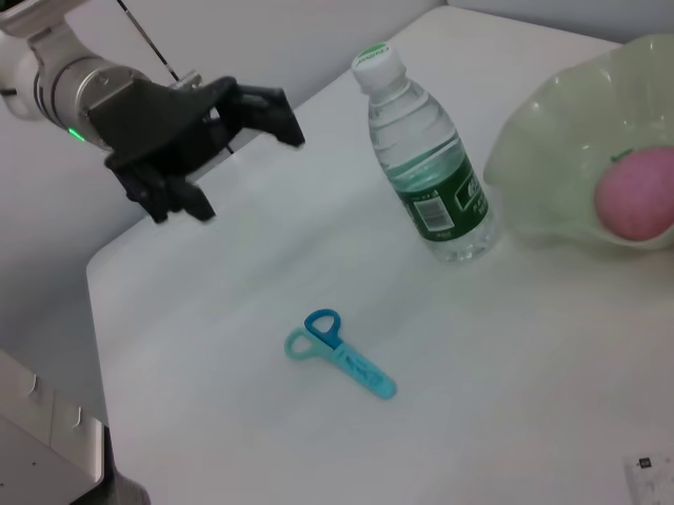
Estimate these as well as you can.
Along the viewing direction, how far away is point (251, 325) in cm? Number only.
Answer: 57.6
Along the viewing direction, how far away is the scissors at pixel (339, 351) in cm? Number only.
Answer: 48.7
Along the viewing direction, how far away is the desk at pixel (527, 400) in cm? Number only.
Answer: 39.3
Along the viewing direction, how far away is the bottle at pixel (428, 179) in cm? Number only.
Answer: 45.1
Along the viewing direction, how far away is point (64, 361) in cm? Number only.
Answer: 90.7
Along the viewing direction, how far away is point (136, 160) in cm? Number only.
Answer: 40.3
